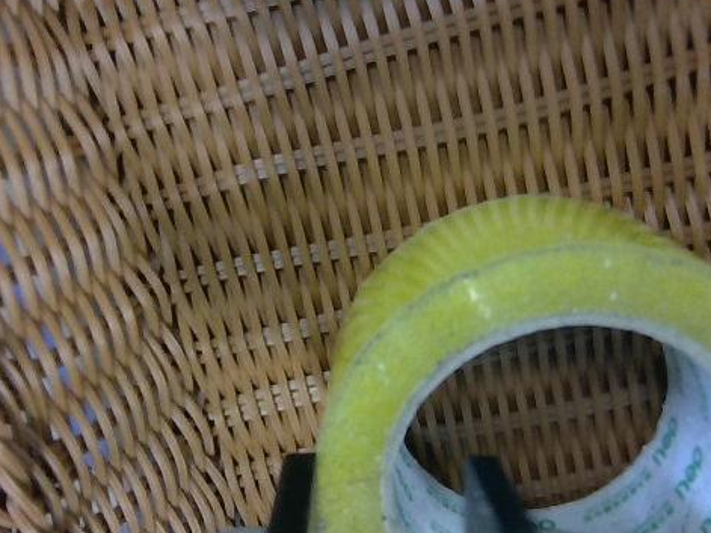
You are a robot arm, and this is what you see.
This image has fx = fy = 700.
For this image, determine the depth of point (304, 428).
I'd say 207 millimeters.
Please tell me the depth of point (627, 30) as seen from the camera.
It's 175 millimeters away.
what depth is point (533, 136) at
181 millimeters or so.
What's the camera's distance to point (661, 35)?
I'd estimate 175 millimeters.
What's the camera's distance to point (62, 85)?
About 175 millimeters from the camera.
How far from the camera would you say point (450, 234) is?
It's roughly 170 millimeters from the lens.
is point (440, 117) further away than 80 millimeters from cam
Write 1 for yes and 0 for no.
1
